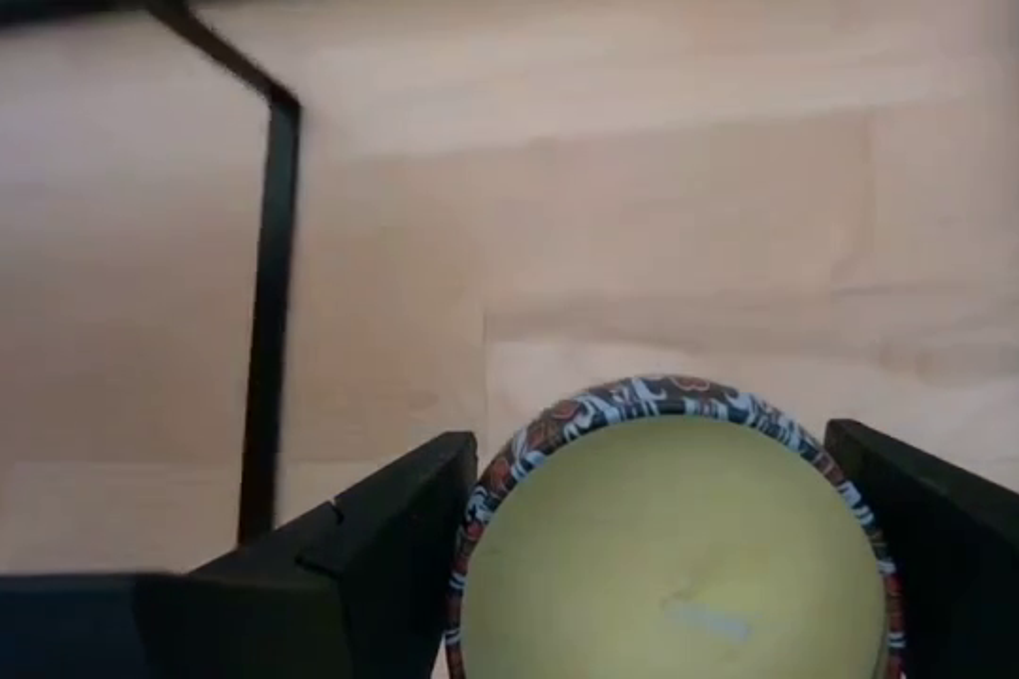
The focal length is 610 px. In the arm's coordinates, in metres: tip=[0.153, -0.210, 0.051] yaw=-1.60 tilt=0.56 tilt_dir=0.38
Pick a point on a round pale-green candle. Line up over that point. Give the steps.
Round pale-green candle: at (668, 549)
Spot straight below the gripper: (649, 444)
Offset right in the image: about 0.005 m
Offset up in the image: about -0.014 m
Image right, in the arm's axes = (cos(yaw), sin(yaw)) = (cos(-1.60), sin(-1.60)) = (-0.029, -1.000)
Image up, in the arm's axes = (-sin(yaw), cos(yaw)) = (1.000, -0.029)
Move = offset right * image right + offset up * image up = 0.005 * (-0.029, -1.000) + (-0.014) * (1.000, -0.029) = (-0.014, -0.005) m
Target = tip + move = (0.153, -0.210) + (-0.014, -0.005) = (0.139, -0.215) m
Length of the move = sqrt((-0.014)^2 + (-0.005)^2) = 0.015 m
Lined up already (within 0.02 m)? 0.015 < 0.02, so yes
